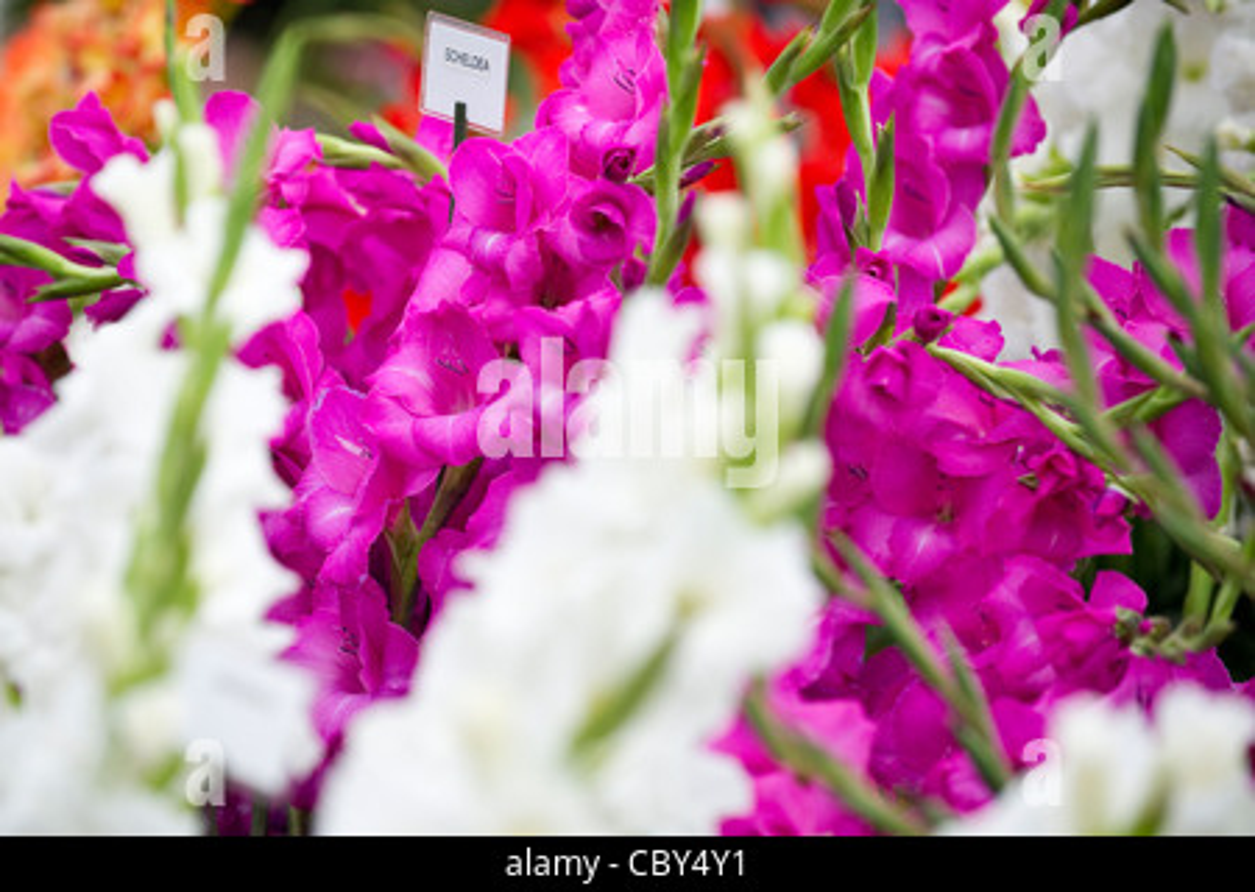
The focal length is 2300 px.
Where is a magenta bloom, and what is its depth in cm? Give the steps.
Location: (433, 391)
Edge pixels: (419, 472), (450, 305)
Size in the image = √((450 - 419)² + (472 - 305)²) = 170 px
Actual size ≈ 9.4 cm
Depth = focal length · actual size / size in the image = 2300 · 9.4 / 170 = 127.2 cm
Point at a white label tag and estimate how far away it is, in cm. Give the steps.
Location: (467, 73)
Edge pixels: (436, 12), (495, 135)
Size in the image = √((495 - 436)² + (135 - 12)²) = 136 px
Actual size ≈ 8.5 cm
Depth = focal length · actual size / size in the image = 2300 · 8.5 / 136 = 143.8 cm
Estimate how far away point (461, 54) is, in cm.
142.5
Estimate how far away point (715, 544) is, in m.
0.754
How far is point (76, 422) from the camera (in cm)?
89.0
